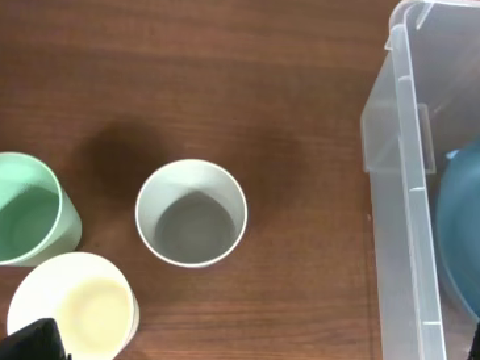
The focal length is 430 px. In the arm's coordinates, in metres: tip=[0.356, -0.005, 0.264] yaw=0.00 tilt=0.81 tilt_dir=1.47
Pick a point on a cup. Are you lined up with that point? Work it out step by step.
Cup: pixel (11, 218)
Spot straight below the gripper: (234, 343)
Offset right in the image ≈ -0.188 m
Offset up in the image ≈ 0.095 m
Image right, in the arm's axes = (cos(yaw), sin(yaw)) = (cos(0.00), sin(0.00)) = (1.000, 0.000)
Image up, in the arm's axes = (-sin(yaw), cos(yaw)) = (0.000, 1.000)
Move = offset right * image right + offset up * image up = -0.188 * (1.000, 0.000) + 0.095 * (0.000, 1.000) = (-0.188, 0.095) m
Goal = tip + move = (0.356, -0.005) + (-0.188, 0.095) = (0.168, 0.090) m
Distance to move = sqrt((-0.188)^2 + 0.095^2) = 0.211 m
Lined up (within 0.02 m)? 0.211 >= 0.02, so no
